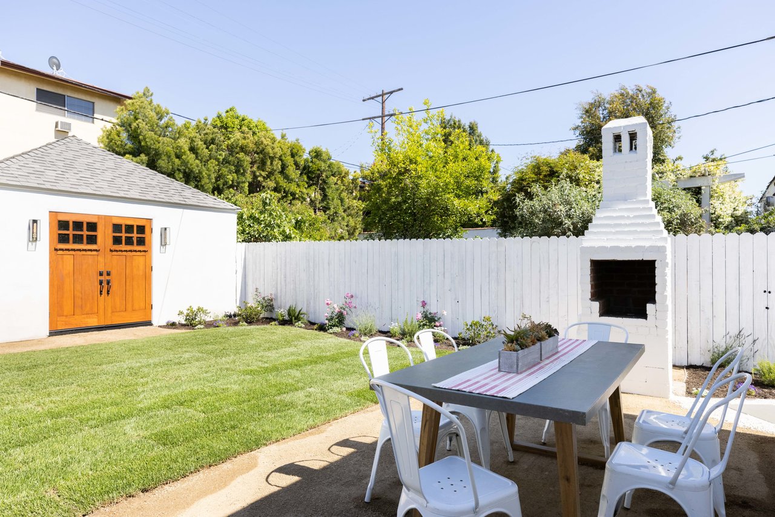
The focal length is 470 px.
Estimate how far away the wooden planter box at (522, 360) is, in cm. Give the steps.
Edges: (498, 363), (540, 356)
Real size ≈ 25.3 cm
Size in the image = √((540 − 498)² + (363 − 356)²) = 43 px
Depth = focal length × real size / size in the image = 470 × 25.3 / 43 = 276.5 cm
